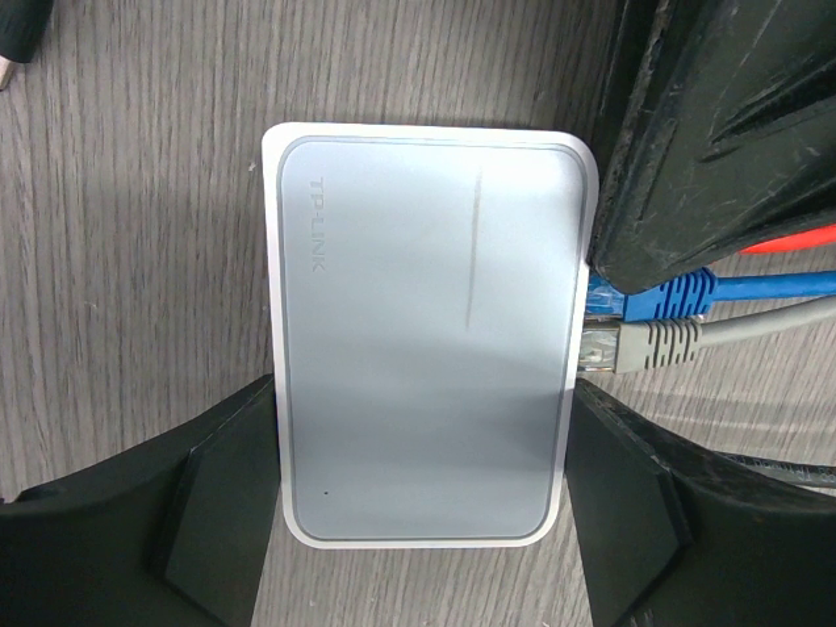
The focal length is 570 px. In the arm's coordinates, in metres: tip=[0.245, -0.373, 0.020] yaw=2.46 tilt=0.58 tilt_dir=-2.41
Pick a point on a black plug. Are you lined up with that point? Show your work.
Black plug: pixel (11, 38)
Going straight down, the gripper lands at: (419, 386)
Gap right in the image: about -0.083 m
Gap up in the image: about 0.081 m
Image right, in the arm's axes = (cos(yaw), sin(yaw)) = (cos(2.46), sin(2.46)) = (-0.777, 0.630)
Image up, in the arm's axes = (-sin(yaw), cos(yaw)) = (-0.630, -0.777)
Move = gap right * image right + gap up * image up = -0.083 * (-0.777, 0.630) + 0.081 * (-0.630, -0.777) = (0.013, -0.115) m
New position = tip + move = (0.245, -0.373) + (0.013, -0.115) = (0.258, -0.488) m
Distance to move = sqrt(0.013^2 + (-0.115)^2) = 0.116 m
Lined up (within 0.02 m)? 0.116 >= 0.02, so no
